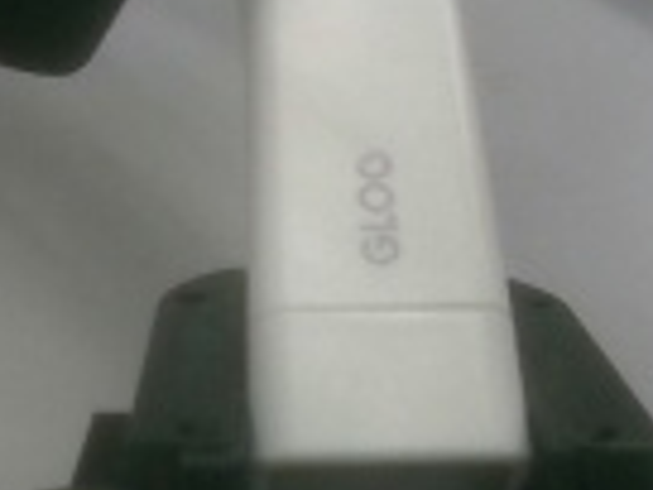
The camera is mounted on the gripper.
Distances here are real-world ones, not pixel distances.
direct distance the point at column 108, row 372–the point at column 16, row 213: 36 mm
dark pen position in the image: dark pen not visible
